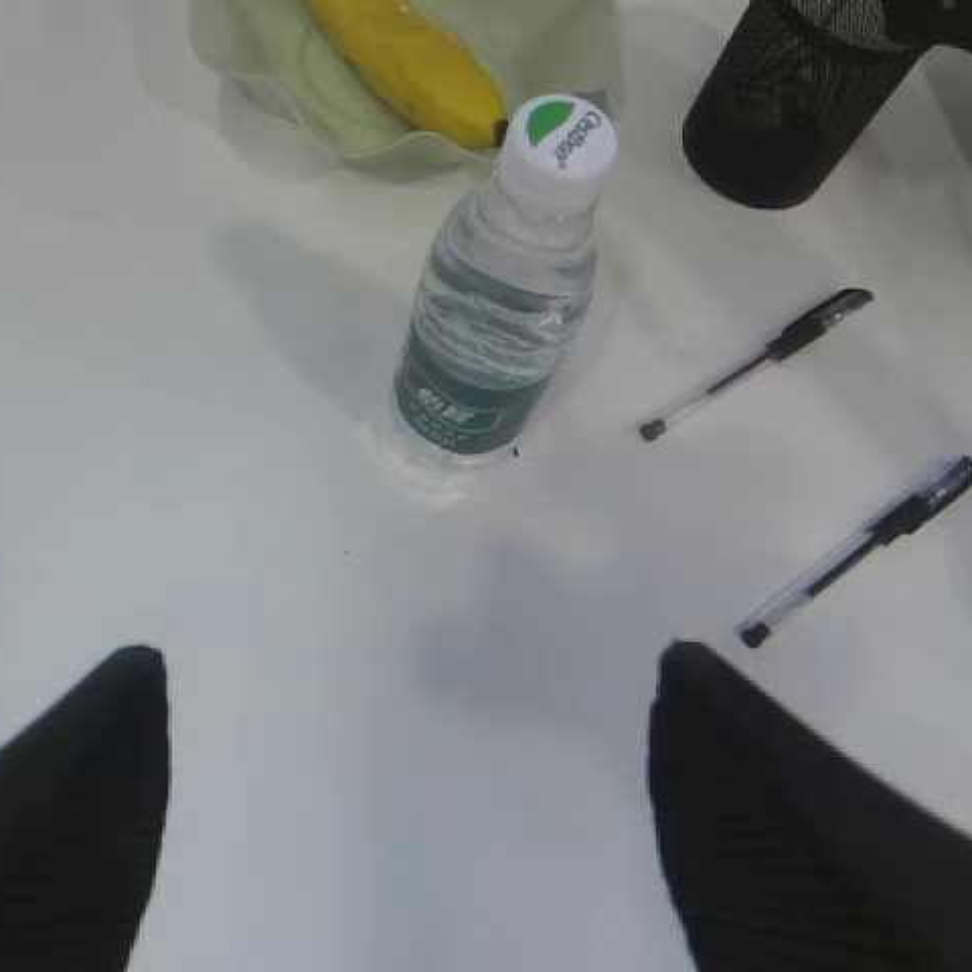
In top-left-origin pixel coordinates, is the y of the bottle located at (503,298) minus the y of the banana located at (403,55) negative or positive?
positive
Compared with the spot now at the image centre, does the pen holder located at (804,71) slip out of the picture later or earlier when the camera turns right?
later
By the rule that equal-sized things look smaller with distance, which of two equal-sized objects at these positions would seem smallest, the banana located at (403,55) or the bottle located at (503,298)?
the banana
Swinging the camera left or right: which one points it more at the pen holder located at (804,71)?
right
